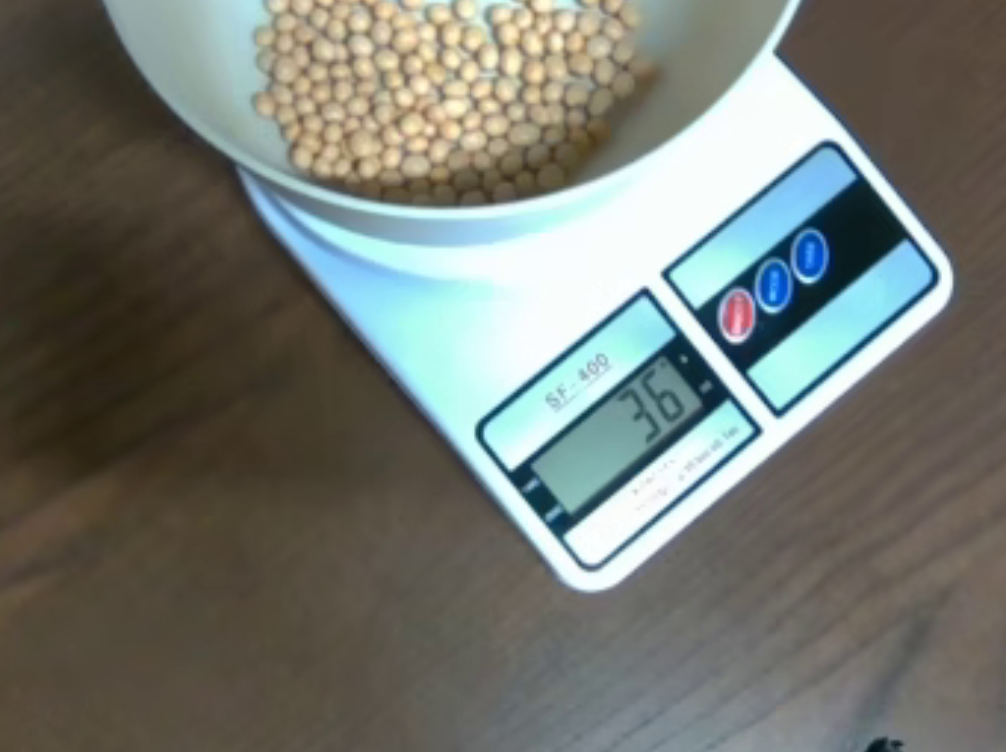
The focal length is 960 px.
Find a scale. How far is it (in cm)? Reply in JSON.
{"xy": [618, 349], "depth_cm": 28.6}
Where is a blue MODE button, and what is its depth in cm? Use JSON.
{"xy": [806, 246], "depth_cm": 28.9}
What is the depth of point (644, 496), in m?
0.28
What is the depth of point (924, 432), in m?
0.30
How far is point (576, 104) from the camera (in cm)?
27.2
